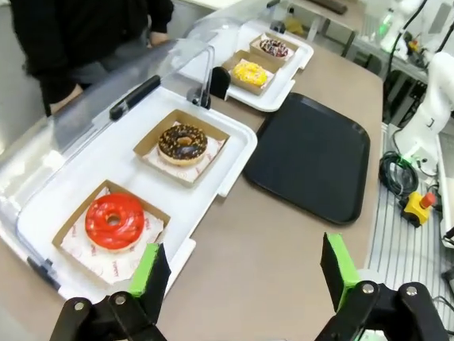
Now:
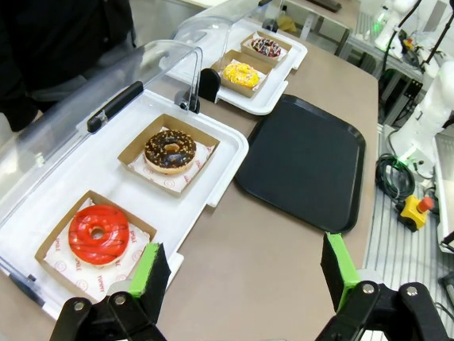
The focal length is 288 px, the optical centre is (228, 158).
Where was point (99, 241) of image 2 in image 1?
[115, 227]
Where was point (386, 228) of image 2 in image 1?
[389, 223]
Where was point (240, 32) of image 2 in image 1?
[249, 33]
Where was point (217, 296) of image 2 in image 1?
[226, 281]
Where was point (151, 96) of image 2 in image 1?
[164, 93]
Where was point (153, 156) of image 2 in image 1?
[167, 148]
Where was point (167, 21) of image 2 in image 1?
[177, 22]
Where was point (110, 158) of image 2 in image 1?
[126, 150]
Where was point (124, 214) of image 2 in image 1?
[139, 202]
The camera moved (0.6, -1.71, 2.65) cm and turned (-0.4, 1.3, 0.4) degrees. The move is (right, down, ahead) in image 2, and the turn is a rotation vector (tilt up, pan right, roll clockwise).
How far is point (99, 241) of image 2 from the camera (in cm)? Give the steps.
In image 1: (115, 227)
Lens distortion: too large to triangulate
Depth ≈ 36.6 cm
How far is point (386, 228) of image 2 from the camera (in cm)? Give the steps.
In image 1: (389, 223)
Lens distortion: too large to triangulate
Depth ≈ 70.4 cm
